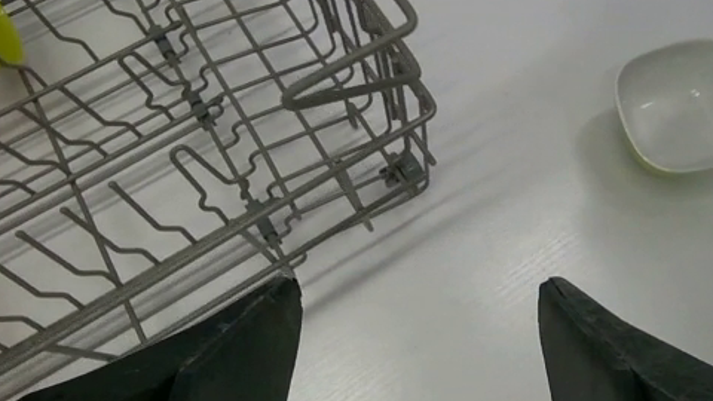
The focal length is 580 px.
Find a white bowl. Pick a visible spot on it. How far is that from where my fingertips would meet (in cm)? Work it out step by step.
Where the fingertips would meet: at (419, 287), depth ≈ 14.9 cm
White bowl: at (687, 125), depth ≈ 46.8 cm
Ahead = object depth - fingertip depth = 46.8 - 14.9 = 31.9 cm
Right of the fingertips ≈ 20.4 cm
Down from the fingertips ≈ -9.6 cm
Straight-line distance = √(ahead² + right² + down²) = √(31.9² + 20.4² + (-9.6)²) = 39.1 cm
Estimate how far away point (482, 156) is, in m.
0.48
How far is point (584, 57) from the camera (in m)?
0.51
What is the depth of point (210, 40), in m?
0.50
